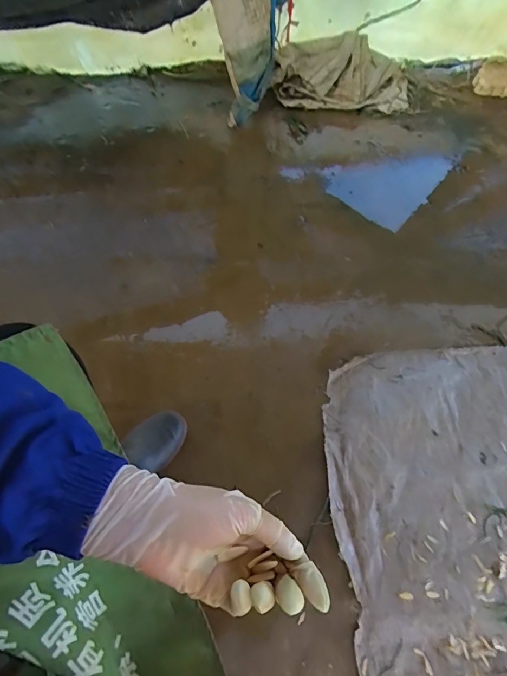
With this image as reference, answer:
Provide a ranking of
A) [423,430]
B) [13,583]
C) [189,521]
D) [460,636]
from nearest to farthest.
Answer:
[189,521], [13,583], [460,636], [423,430]

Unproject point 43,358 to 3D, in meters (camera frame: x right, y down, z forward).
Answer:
(-0.175, 0.017, 0.327)

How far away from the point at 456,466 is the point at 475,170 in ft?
2.706

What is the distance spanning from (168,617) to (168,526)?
0.619ft

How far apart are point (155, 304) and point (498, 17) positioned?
1.386 m

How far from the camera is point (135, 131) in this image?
1123mm

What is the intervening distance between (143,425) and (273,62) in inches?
38.13

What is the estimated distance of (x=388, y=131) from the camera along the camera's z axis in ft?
3.749

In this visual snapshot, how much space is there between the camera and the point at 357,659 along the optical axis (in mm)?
594

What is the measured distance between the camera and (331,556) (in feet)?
2.127

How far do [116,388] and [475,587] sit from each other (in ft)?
2.403

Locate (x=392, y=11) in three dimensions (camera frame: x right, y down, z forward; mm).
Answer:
(378, -886, 1061)

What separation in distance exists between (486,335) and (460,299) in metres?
0.187

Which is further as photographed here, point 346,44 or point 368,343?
point 346,44

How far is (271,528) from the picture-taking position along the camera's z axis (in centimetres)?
27.1

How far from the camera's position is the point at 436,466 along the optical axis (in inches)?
28.42

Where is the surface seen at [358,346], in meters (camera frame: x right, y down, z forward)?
(0.221, 0.018, 0.825)

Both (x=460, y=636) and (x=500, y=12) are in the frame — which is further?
(x=500, y=12)

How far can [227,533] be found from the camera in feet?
0.859

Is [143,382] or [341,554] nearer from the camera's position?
[341,554]

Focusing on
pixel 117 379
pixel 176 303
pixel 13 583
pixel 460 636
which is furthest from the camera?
pixel 176 303

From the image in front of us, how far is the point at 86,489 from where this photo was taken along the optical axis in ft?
0.820

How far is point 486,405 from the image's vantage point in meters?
0.771
